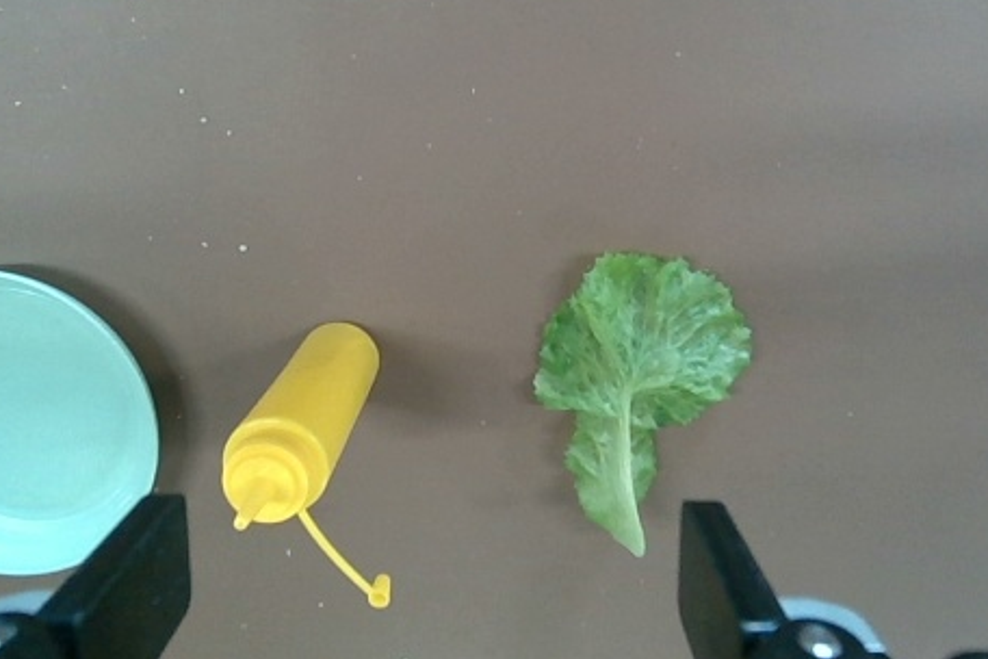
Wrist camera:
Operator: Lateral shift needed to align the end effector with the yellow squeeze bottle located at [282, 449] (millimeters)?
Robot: Left by 78 mm
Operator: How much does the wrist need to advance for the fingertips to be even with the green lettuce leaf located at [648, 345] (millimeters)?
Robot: 304 mm
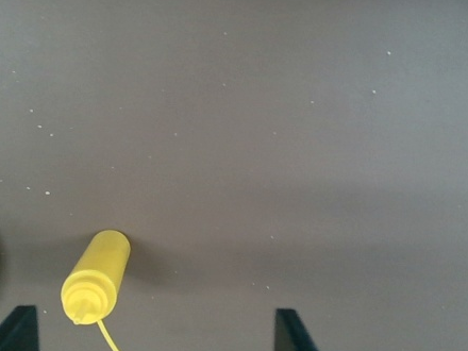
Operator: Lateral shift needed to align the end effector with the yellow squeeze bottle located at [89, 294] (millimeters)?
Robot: Left by 69 mm
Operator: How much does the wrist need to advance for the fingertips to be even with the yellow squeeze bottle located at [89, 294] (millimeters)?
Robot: 173 mm
